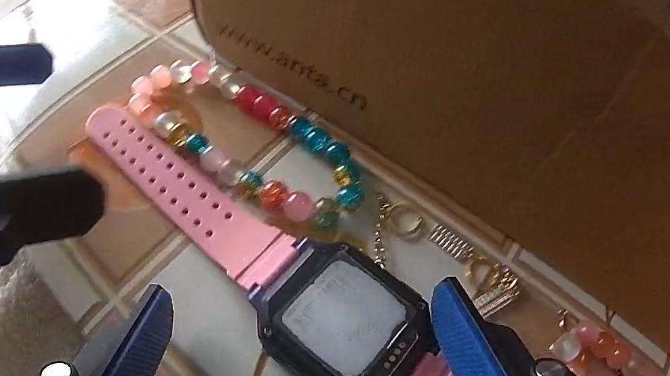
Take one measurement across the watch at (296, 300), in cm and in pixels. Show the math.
Physical span ≈ 4.4 cm
Edges: (263, 347), (340, 242)
Span in pixels = √((340 - 263)² + (347 - 242)²) = 130 px
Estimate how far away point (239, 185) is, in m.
0.166
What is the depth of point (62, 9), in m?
0.243
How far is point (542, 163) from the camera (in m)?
0.118
